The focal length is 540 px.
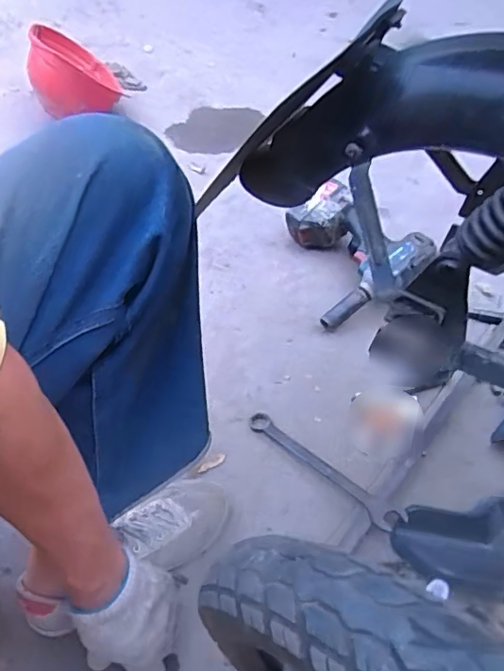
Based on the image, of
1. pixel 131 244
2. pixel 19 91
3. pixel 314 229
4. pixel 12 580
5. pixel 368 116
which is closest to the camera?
pixel 131 244

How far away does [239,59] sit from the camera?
1.42 meters

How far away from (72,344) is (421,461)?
1.688ft

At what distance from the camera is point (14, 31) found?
143.2cm

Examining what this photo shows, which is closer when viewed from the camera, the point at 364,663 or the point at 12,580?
the point at 364,663

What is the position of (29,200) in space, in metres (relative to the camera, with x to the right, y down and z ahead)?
(-0.149, -0.089, 0.354)

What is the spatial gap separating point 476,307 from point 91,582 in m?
0.78

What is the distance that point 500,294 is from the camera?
0.94 metres

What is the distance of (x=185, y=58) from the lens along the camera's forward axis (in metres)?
1.39

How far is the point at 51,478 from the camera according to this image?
1.094ft

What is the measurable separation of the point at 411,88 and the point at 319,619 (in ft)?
1.27

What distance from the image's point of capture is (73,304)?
1.220 ft

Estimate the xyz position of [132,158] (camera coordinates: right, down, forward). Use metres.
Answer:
(-0.083, -0.119, 0.373)

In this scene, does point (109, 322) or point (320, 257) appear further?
point (320, 257)

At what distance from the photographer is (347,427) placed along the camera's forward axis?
754 mm

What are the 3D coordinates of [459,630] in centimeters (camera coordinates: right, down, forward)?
(8.6, 12.5, 22.4)

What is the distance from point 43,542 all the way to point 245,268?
2.135ft

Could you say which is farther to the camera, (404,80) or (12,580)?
(12,580)

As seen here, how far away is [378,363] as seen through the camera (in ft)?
2.68

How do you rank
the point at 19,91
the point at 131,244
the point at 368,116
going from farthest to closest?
the point at 19,91, the point at 368,116, the point at 131,244

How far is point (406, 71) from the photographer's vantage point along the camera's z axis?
44.4 cm

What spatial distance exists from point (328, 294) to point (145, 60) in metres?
0.89

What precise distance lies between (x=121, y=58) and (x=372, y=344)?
3.515 ft
